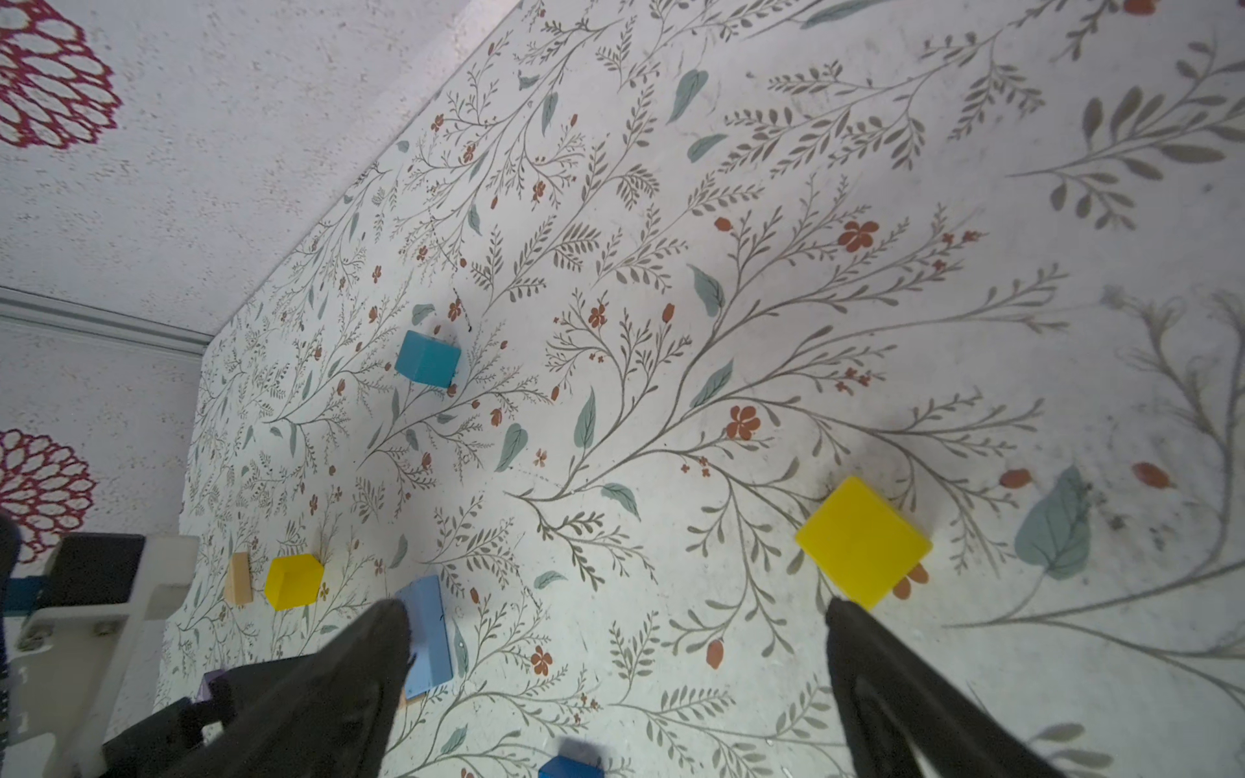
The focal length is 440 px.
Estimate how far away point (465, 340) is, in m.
0.327
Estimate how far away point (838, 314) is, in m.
0.186
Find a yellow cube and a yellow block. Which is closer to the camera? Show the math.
Yellow cube: pixel (292, 587), depth ≈ 36.1 cm
Yellow block: pixel (858, 539), depth ≈ 14.3 cm
Depths: 14.3 < 36.1
Answer: yellow block
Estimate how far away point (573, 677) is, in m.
0.224
